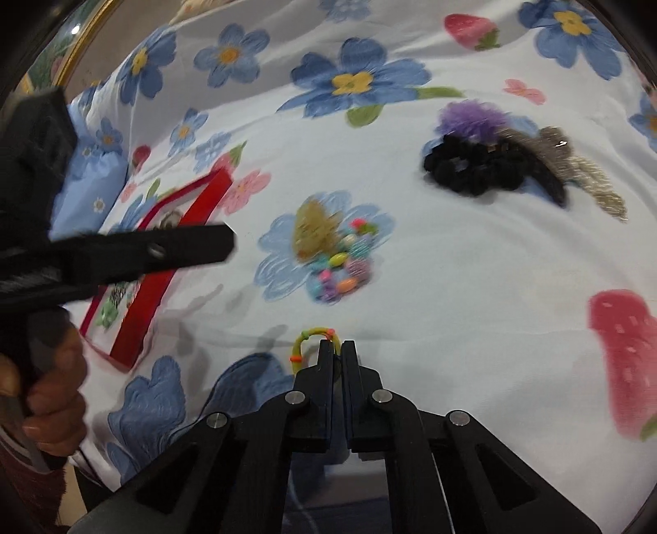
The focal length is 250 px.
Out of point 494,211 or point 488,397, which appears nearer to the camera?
point 488,397

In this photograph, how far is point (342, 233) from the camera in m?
0.179

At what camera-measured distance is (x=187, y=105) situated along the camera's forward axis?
44.5cm

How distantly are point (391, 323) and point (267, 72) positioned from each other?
56.0cm

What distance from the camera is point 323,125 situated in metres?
0.305

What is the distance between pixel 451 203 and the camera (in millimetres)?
166

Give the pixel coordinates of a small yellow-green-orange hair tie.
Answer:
(306, 341)

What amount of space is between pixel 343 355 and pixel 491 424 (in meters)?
0.076

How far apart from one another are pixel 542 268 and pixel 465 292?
5.8cm

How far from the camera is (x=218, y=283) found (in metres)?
0.203

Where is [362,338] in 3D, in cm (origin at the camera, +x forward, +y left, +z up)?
(13.4, -1.6, -3.0)

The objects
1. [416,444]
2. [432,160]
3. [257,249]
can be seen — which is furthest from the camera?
[257,249]

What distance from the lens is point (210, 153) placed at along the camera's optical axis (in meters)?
0.438

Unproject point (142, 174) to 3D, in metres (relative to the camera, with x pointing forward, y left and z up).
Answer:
(0.535, 0.564, 0.315)

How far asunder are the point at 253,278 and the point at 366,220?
0.321 feet

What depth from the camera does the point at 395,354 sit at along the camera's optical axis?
122mm

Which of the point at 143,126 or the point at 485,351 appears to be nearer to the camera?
the point at 485,351

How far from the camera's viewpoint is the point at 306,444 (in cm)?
6.5
